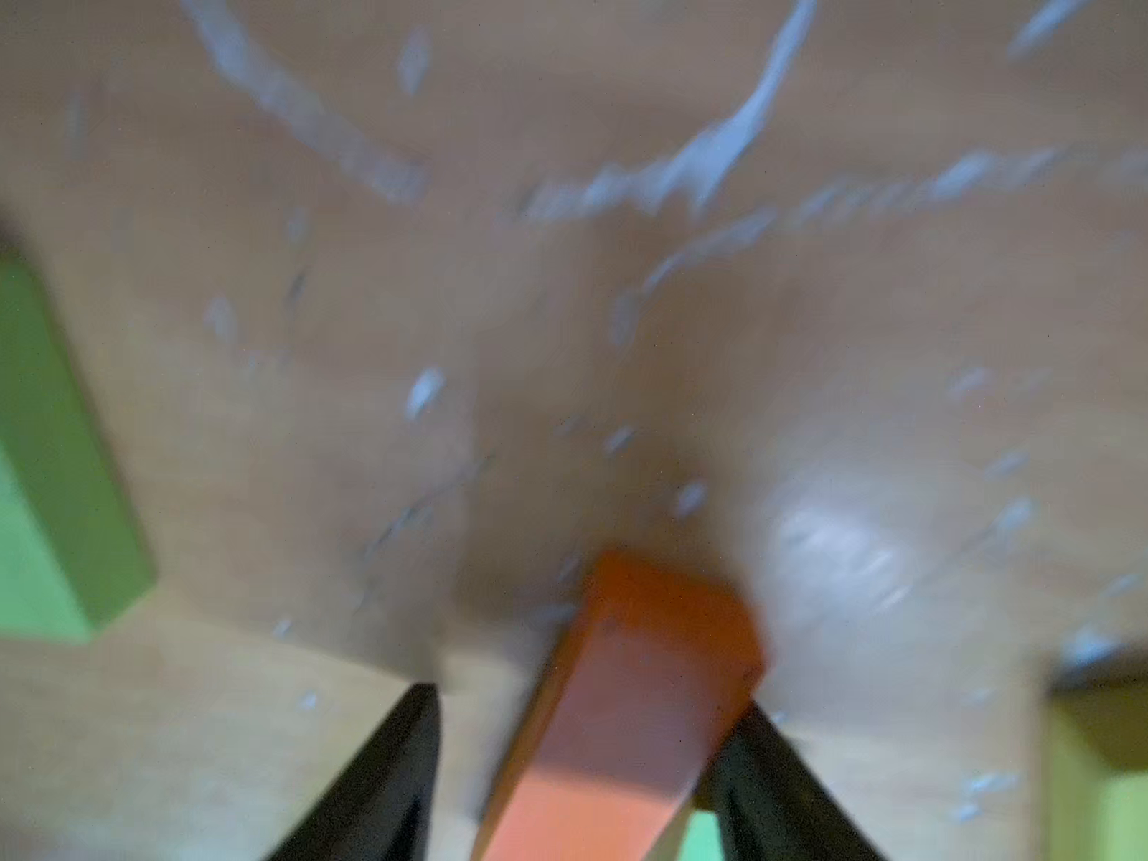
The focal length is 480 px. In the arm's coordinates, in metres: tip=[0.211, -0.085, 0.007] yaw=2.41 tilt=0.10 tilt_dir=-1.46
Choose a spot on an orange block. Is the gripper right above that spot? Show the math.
Orange block: at (635, 708)
Where the gripper would land: (563, 708)
Offset right in the image: about 0.013 m
Offset up in the image: about 0.013 m
Image right, in the arm's axes = (cos(yaw), sin(yaw)) = (cos(2.41), sin(2.41)) = (-0.744, 0.668)
Image up, in the arm's axes = (-sin(yaw), cos(yaw)) = (-0.668, -0.744)
Move = offset right * image right + offset up * image up = 0.013 * (-0.744, 0.668) + 0.013 * (-0.668, -0.744) = (-0.018, -0.001) m
Target = tip + move = (0.211, -0.085) + (-0.018, -0.001) = (0.193, -0.086) m
Length of the move = sqrt((-0.018)^2 + (-0.001)^2) = 0.018 m
Lined up (within 0.02 m)? 0.018 < 0.02, so yes
